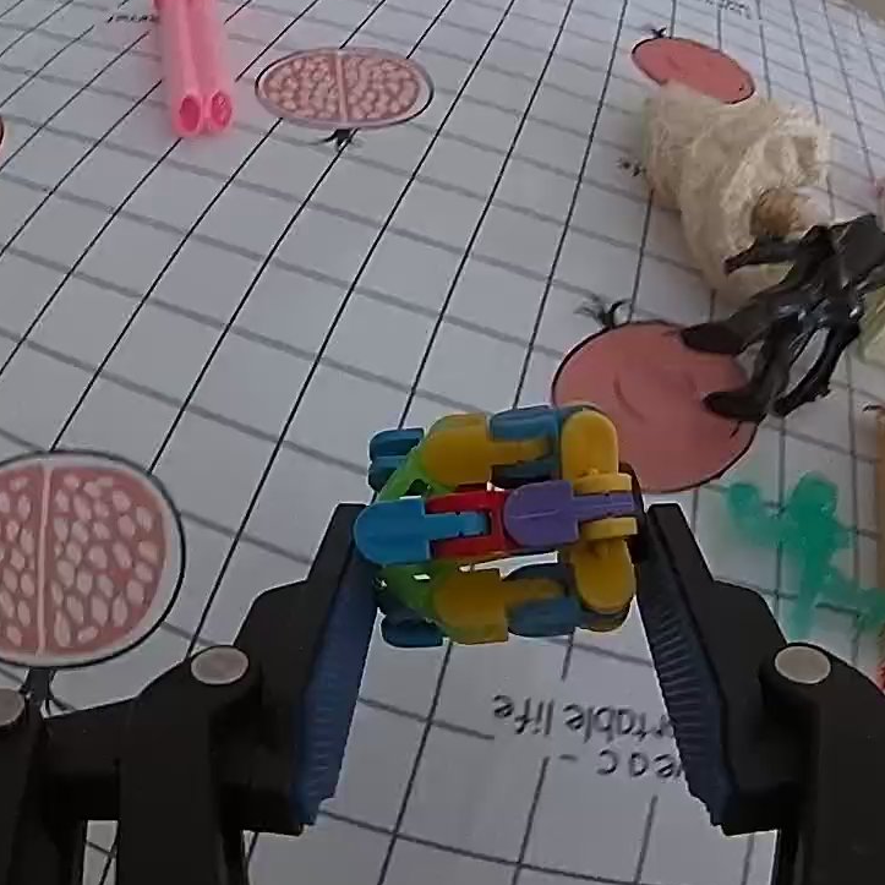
With the multicoloured block toy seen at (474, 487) as the reference, the pink clip lies to the left in the picture.
the multicoloured block toy is the destination; in depth from the camera, the pink clip goes closer
In this shot, the vertical image direction of the multicoloured block toy with respect to the pink clip is down.
